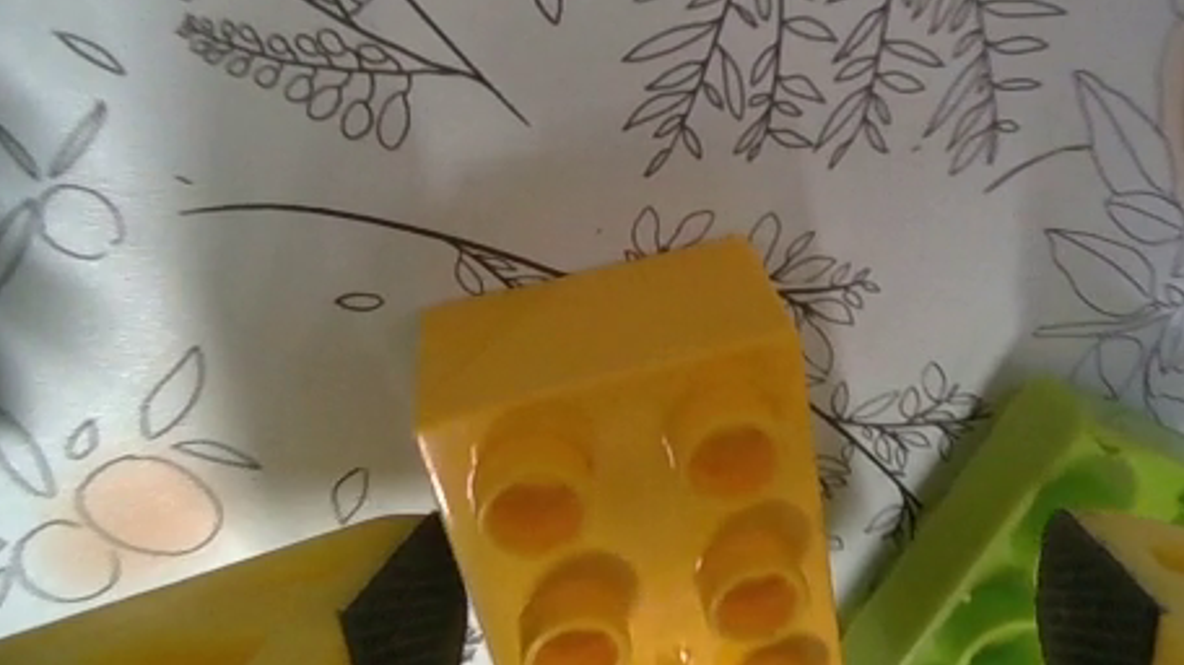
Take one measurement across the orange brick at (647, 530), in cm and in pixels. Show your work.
True size ~ 3.0 cm
Edges: (463, 574), (822, 489)
Size in pixels = sqrt((822 - 463)**2 + (574 - 489)**2) = 369 px
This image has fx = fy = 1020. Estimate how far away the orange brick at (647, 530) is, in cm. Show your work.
Distance = focal length * true size / size in pixels = 1020 * 3.0 / 369 = 8.3 cm
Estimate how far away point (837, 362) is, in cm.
10.8
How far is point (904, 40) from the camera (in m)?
0.096
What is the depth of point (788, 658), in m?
0.092
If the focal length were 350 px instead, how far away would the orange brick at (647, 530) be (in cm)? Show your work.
Distance = focal length * true size / size in pixels = 350 * 3.0 / 369 = 2.8 cm
